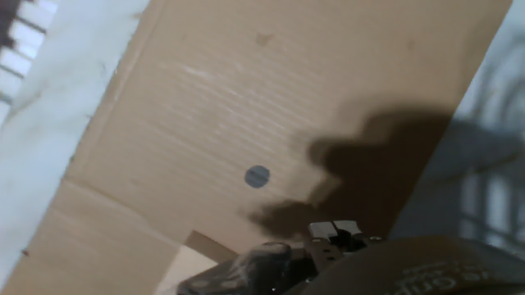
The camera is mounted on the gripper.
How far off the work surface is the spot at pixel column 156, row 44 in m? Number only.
0.000
